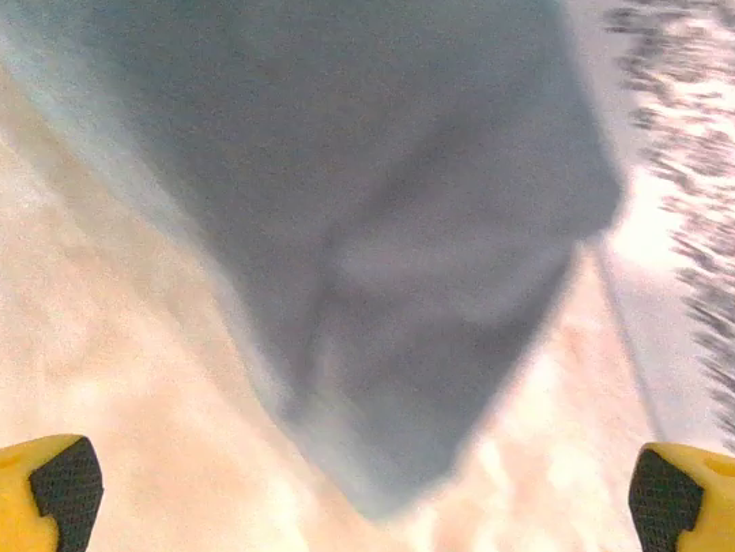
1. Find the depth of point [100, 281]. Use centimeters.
around 14.8 centimeters
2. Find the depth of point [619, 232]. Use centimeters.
around 37.1 centimeters
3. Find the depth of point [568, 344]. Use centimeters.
around 33.2 centimeters
